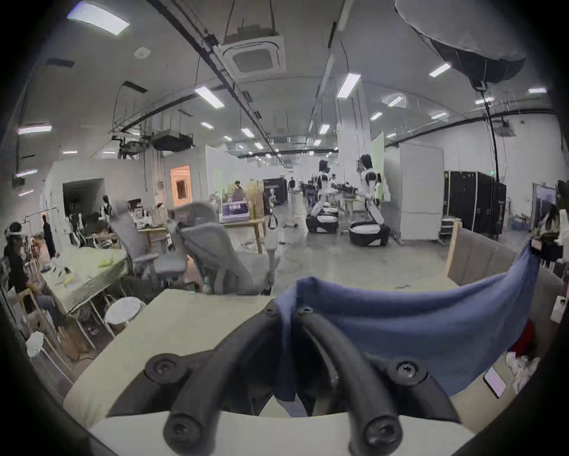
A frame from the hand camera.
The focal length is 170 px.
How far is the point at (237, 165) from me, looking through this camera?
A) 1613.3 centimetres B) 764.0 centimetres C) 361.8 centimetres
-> B
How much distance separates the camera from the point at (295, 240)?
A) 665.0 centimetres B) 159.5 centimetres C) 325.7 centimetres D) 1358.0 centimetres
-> C
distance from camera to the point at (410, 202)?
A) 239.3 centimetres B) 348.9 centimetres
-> A
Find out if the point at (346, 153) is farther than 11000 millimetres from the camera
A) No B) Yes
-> A
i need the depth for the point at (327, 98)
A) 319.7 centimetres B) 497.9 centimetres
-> B
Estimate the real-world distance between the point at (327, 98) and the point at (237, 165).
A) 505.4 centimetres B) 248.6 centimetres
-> A
